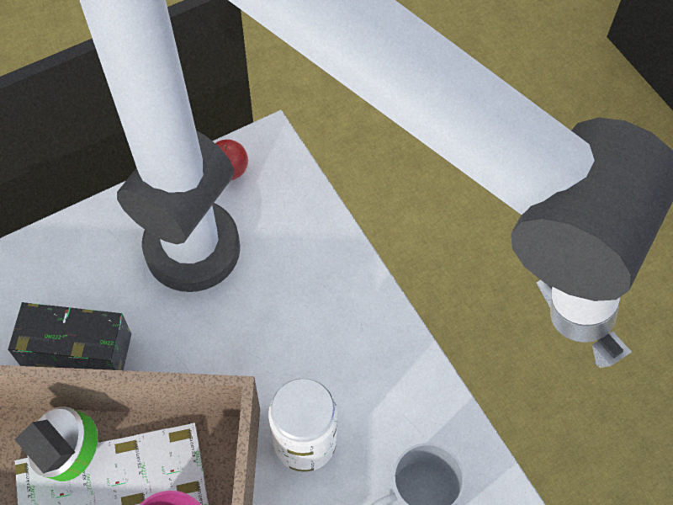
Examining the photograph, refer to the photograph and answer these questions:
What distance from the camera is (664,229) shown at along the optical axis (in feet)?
8.009

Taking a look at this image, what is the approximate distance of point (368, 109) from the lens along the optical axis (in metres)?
2.603

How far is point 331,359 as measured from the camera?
129.3 cm

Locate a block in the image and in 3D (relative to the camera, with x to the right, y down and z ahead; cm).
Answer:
[45, 445], at (-33.0, 21.8, 110.5)

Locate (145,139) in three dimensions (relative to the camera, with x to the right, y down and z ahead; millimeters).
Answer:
(-208, -123, 1063)

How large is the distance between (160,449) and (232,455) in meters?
0.090

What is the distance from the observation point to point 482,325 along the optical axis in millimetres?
2315

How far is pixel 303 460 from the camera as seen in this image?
1.174 metres

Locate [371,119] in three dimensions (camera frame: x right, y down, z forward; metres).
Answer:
(0.092, -0.353, 2.589)

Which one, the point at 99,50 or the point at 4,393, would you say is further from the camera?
the point at 4,393

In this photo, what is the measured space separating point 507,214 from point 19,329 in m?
1.491

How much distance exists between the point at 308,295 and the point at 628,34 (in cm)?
166.1

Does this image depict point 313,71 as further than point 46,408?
Yes

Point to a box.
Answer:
(69,337)

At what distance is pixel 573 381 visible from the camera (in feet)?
7.385

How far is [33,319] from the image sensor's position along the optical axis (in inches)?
48.86

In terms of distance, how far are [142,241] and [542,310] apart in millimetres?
1261

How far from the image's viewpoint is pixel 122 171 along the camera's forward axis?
164.2cm

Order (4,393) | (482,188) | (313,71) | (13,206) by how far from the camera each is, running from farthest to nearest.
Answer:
(313,71) > (482,188) > (13,206) > (4,393)
